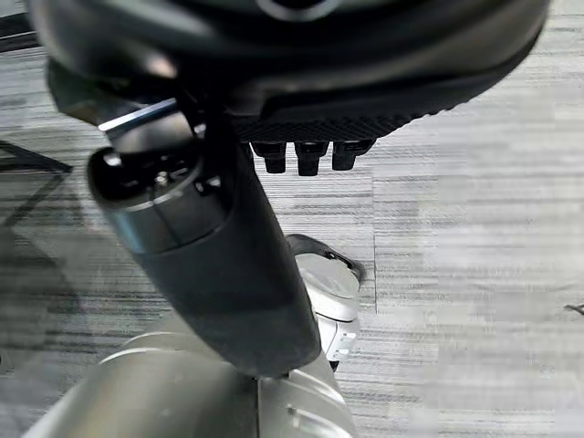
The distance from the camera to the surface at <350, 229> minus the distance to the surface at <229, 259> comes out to 55 cm.
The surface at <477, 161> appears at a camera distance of 60 cm.
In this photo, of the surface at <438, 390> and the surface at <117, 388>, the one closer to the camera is the surface at <117, 388>.
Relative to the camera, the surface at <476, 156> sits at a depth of 61 cm.
